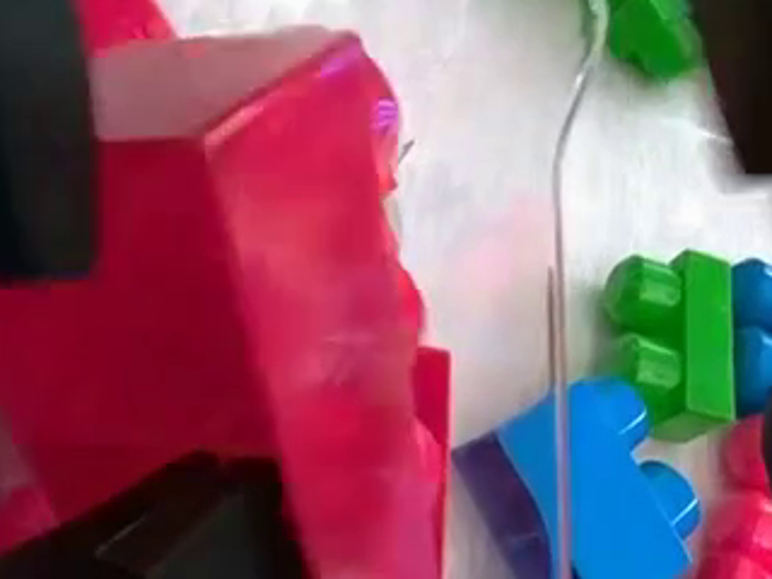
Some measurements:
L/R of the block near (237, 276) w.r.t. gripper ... left
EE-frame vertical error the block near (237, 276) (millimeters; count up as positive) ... 32
